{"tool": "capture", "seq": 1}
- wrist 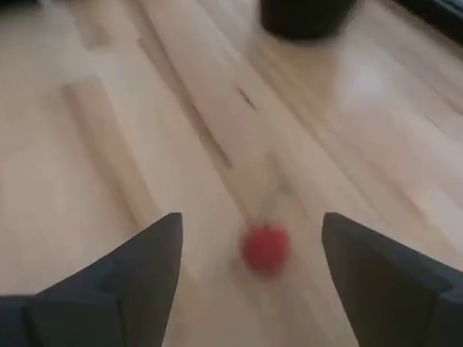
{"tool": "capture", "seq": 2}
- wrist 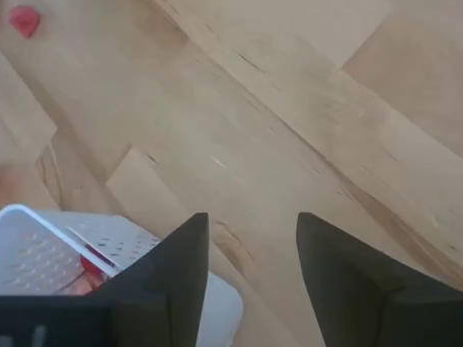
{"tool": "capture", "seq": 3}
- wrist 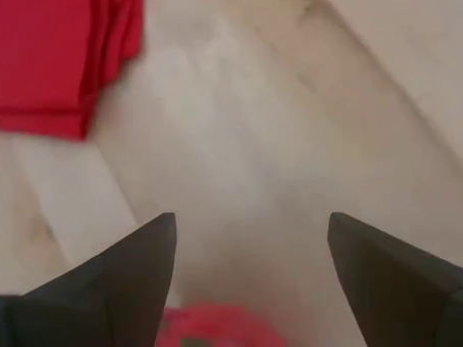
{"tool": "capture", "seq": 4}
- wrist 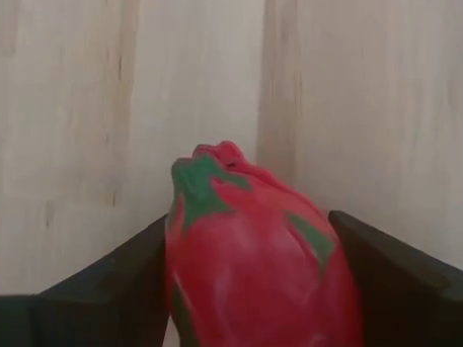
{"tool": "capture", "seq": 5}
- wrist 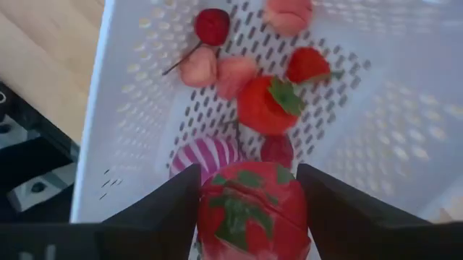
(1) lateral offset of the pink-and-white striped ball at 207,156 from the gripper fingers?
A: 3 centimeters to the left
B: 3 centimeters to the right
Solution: A: 3 centimeters to the left
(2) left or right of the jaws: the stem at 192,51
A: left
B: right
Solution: A: left
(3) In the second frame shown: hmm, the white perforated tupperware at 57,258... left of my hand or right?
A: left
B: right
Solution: A: left
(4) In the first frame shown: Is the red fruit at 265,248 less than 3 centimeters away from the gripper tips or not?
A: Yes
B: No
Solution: B: No
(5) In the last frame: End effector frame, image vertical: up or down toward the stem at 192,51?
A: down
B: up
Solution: B: up
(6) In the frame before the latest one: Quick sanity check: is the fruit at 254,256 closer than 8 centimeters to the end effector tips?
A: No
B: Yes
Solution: B: Yes
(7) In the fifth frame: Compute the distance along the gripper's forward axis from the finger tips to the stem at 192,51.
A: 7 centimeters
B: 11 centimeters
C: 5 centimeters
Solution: A: 7 centimeters
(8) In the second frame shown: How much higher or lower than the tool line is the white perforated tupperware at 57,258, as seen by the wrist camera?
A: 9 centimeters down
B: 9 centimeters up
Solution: A: 9 centimeters down
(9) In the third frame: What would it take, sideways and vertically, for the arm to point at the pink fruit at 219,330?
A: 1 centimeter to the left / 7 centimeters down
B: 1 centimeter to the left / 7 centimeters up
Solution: A: 1 centimeter to the left / 7 centimeters down
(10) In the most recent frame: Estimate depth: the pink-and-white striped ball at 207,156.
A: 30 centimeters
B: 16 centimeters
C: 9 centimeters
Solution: B: 16 centimeters
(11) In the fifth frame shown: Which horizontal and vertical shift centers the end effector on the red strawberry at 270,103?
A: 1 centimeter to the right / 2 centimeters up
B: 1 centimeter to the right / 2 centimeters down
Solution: A: 1 centimeter to the right / 2 centimeters up
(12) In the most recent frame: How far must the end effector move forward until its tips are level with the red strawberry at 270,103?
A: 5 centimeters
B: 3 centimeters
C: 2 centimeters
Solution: A: 5 centimeters
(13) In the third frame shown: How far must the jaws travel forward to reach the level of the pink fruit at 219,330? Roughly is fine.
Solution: 2 centimeters
